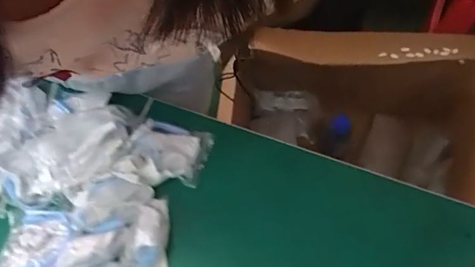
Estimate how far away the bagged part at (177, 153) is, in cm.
51.7
